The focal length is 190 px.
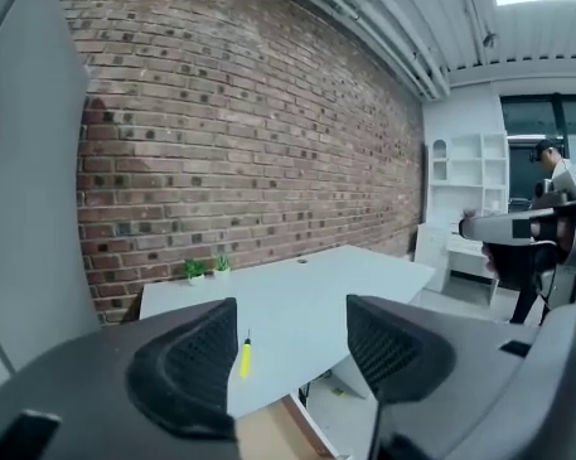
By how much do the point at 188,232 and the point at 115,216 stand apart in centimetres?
28.2

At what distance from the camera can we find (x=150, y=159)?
574 millimetres

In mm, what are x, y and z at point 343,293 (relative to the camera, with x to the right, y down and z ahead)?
(205, 238, 684)

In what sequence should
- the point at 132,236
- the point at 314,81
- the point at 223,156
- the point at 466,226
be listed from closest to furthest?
the point at 466,226, the point at 132,236, the point at 223,156, the point at 314,81

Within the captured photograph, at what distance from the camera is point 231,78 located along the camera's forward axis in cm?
66.6

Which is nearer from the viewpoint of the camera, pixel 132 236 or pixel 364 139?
pixel 132 236

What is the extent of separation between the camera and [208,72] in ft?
1.985

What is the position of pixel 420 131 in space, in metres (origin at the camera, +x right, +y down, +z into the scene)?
(1.807, -1.297, 2.048)

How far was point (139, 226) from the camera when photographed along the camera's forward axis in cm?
59.9

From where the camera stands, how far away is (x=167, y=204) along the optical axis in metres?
0.645

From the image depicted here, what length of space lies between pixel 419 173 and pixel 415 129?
578mm

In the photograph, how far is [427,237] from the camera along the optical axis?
1.874 meters

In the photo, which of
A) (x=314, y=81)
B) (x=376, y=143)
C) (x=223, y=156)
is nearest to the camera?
(x=223, y=156)

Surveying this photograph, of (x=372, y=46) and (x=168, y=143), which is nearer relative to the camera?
(x=168, y=143)

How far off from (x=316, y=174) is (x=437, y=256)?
70.37 inches

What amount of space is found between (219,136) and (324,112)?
681 mm

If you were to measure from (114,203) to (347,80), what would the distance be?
1545 millimetres

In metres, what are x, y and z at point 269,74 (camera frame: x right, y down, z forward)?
(-0.097, -0.768, 0.760)

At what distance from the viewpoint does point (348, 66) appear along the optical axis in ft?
3.519

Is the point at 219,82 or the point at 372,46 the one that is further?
the point at 372,46

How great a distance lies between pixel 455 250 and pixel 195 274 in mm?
2126

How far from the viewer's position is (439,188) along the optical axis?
2.032 m

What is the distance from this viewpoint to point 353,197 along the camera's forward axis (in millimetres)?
1308
